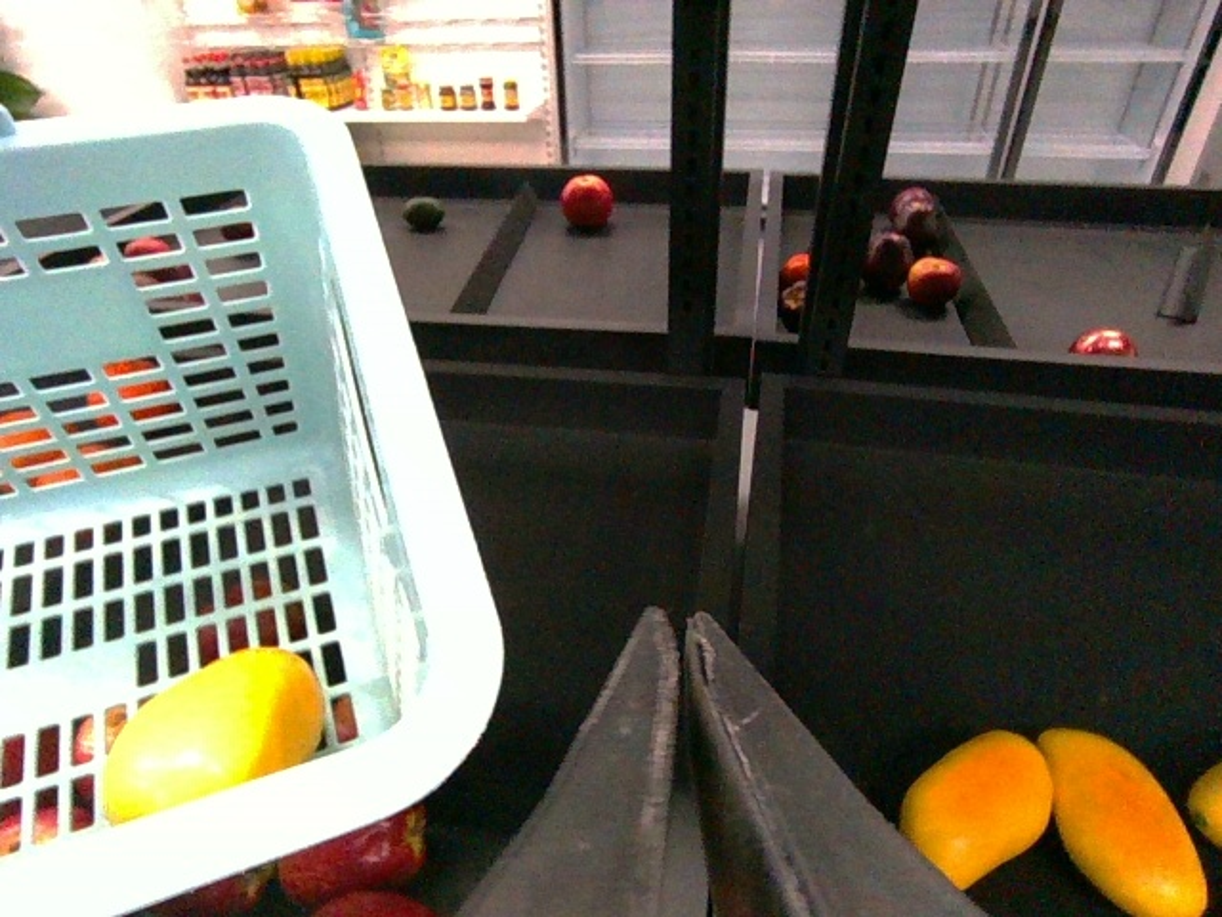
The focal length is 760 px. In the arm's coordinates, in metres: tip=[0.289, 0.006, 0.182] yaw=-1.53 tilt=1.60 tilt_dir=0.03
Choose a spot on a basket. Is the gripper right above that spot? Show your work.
Basket: pixel (226, 476)
Where the gripper would land: (671, 638)
Offset right in the picture: about -0.222 m
Offset up in the picture: about 0.282 m
Picture right, in the arm's axes = (cos(yaw), sin(yaw)) = (cos(-1.53), sin(-1.53)) = (0.041, -0.999)
Picture up, in the arm's axes = (-sin(yaw), cos(yaw)) = (0.999, 0.041)
Move = offset right * picture right + offset up * picture up = -0.222 * (0.041, -0.999) + 0.282 * (0.999, 0.041) = (0.273, 0.233) m
New position = tip + move = (0.289, 0.006) + (0.273, 0.233) = (0.562, 0.239) m
Length of the move = sqrt(0.273^2 + 0.233^2) = 0.359 m
Lined up (within 0.02 m)? 0.359 >= 0.02, so no
